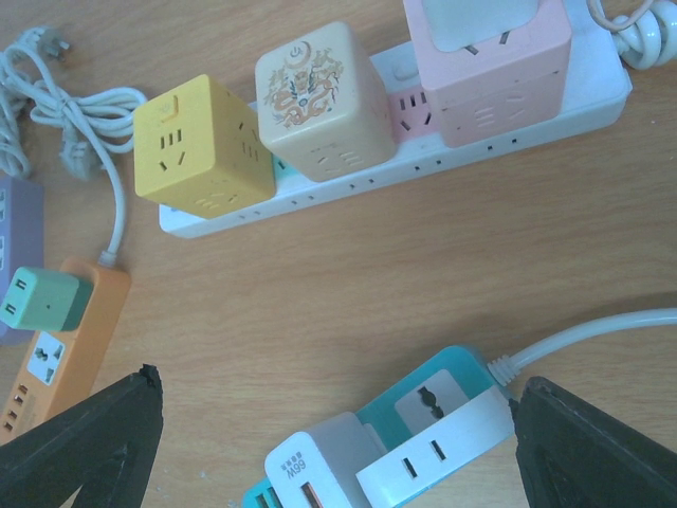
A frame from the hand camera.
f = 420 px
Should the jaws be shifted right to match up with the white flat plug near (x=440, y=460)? Yes.
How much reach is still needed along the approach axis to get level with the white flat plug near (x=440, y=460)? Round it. 0.03 m.
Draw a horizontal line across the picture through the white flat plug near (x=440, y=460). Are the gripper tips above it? Yes.
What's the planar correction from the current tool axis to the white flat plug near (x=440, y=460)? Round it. 0.04 m right, 0.06 m down.
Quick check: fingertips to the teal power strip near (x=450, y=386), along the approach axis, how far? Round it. 0.08 m.
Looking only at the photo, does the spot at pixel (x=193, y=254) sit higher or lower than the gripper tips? Higher.
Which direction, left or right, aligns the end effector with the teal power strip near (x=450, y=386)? Right.
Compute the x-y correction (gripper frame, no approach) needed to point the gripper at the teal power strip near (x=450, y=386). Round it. 0.05 m right, 0.08 m down.
